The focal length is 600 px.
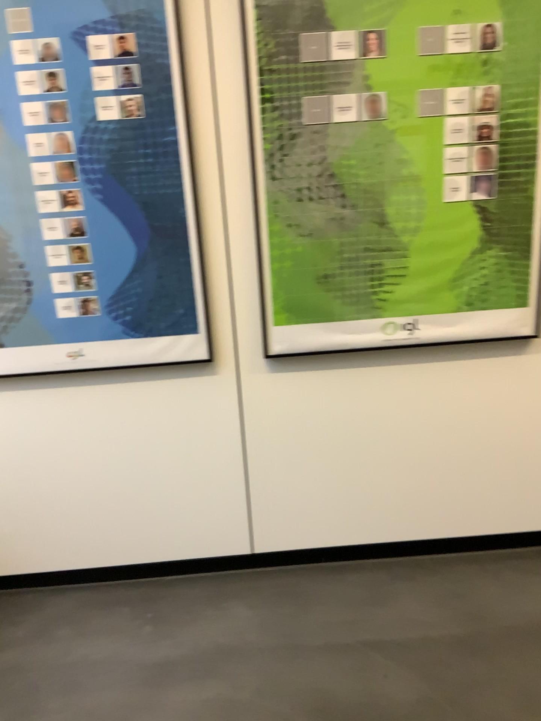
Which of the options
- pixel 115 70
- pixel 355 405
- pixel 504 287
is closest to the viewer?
pixel 115 70

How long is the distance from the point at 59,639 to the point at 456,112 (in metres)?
2.08

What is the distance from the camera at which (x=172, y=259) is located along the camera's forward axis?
6.22ft

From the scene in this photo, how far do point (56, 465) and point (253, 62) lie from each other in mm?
1466

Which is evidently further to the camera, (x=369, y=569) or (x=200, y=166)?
(x=369, y=569)

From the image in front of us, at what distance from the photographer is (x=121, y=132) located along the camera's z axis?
178cm

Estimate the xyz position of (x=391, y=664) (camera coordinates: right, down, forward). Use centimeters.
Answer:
(37, 93, 180)

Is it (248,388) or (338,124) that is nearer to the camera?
(338,124)

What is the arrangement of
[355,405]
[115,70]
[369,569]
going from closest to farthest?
[115,70], [355,405], [369,569]

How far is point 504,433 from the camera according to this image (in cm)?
214

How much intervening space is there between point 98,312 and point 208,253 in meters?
0.40

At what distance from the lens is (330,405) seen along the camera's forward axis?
2086 mm

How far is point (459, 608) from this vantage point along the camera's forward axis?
6.59 feet

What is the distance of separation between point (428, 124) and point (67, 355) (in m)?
1.34

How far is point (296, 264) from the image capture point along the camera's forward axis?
6.30 feet

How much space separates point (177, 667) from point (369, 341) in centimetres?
118

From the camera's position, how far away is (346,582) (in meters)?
2.17

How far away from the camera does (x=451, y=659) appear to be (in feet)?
5.93

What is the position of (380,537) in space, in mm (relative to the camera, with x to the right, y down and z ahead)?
(417, 695, 2258)

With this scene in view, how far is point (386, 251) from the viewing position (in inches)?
75.1

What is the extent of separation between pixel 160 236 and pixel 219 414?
632mm

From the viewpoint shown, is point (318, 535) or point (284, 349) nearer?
point (284, 349)

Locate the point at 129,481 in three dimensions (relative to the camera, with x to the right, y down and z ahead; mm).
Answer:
(-496, 459, 2141)
